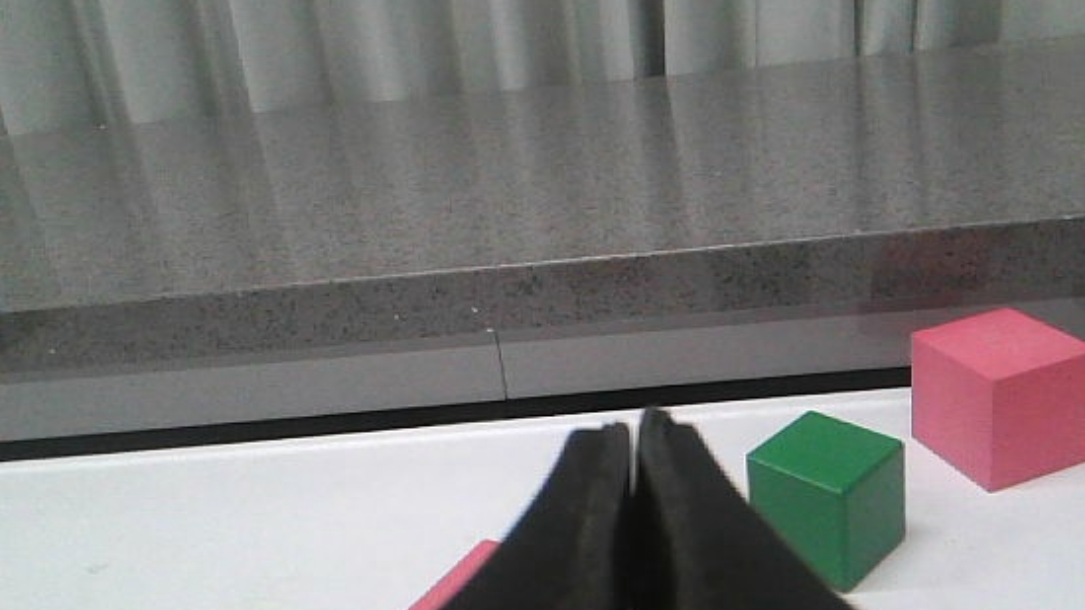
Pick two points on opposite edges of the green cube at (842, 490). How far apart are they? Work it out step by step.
True span: about 6.7 cm
Opposite edges: (784, 429), (894, 544)
Span in the image = sqrt((894 - 784)^2 + (544 - 429)^2) = 159 px
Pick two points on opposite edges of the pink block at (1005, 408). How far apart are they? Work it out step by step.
True span: about 9.1 cm
Opposite edges: (1005, 308), (1005, 486)
Span in the image = 486 - 308 = 178 px
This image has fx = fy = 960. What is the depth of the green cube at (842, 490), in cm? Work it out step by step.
Depth = focal length * true span / span in the image = 960 * 6.7 / 159 = 40.5 cm
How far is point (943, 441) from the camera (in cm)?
48.1
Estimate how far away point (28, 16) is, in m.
1.093
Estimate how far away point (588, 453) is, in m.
0.111
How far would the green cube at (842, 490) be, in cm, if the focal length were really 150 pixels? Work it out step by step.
Depth = focal length * true span / span in the image = 150 * 6.7 / 159 = 6.3 cm
